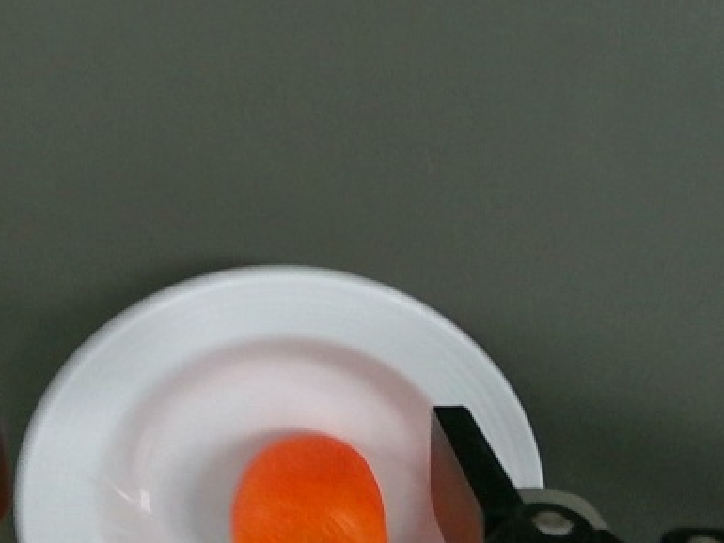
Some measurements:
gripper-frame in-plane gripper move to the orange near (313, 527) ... right by 2.8 cm, down by 8.0 cm
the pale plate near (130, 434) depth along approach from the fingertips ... 14.5 cm
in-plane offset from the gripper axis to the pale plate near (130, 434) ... left by 4.9 cm, down by 6.1 cm
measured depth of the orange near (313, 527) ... 27.7 cm
